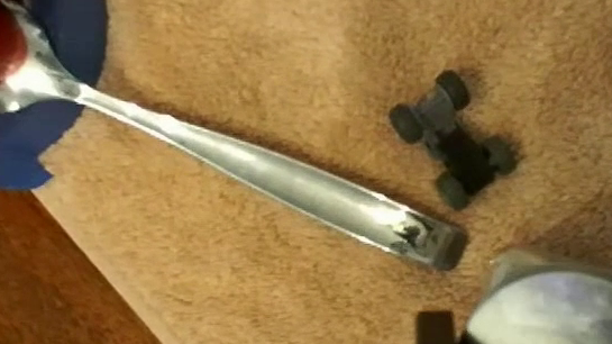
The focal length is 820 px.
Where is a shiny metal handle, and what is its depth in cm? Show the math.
Pixel: (332, 199)
Edge pixels: (76, 95), (460, 254)
Apparent size = sqrt((460 - 76)**2 + (254 - 95)**2) = 416 px
Real size ~ 14.1 cm
Distance = focal length * real size / apparent size = 820 * 14.1 / 416 = 27.8 cm
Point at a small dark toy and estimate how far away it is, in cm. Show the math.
Pixel: (427, 120)
Edge pixels: (422, 97), (486, 186)
Apparent size = sqrt((486 - 422)**2 + (186 - 97)**2) = 110 px
Real size ~ 3.6 cm
Distance = focal length * real size / apparent size = 820 * 3.6 / 110 = 26.8 cm
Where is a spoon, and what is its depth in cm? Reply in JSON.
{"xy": [23, 79], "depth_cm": 27.6}
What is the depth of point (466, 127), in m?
0.275
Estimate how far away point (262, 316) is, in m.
0.291
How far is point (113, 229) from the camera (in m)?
0.300
